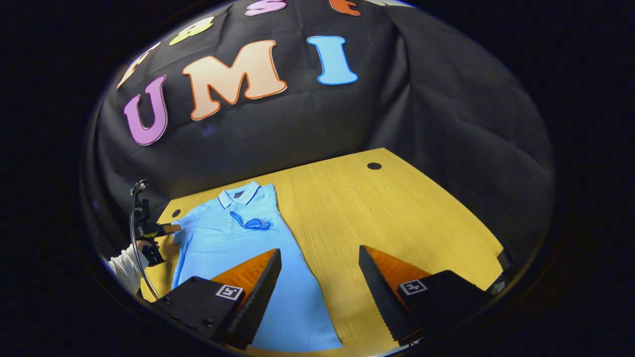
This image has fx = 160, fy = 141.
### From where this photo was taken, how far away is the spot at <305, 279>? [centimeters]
24 centimeters

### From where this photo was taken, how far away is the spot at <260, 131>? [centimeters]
52 centimeters

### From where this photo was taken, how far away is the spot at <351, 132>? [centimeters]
64 centimeters

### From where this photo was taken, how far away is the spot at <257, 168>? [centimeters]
60 centimeters

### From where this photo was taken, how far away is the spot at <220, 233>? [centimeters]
35 centimeters

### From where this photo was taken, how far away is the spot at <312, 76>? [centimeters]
45 centimeters

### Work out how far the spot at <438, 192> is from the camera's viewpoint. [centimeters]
37 centimeters

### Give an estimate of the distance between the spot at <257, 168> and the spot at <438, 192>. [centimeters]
65 centimeters

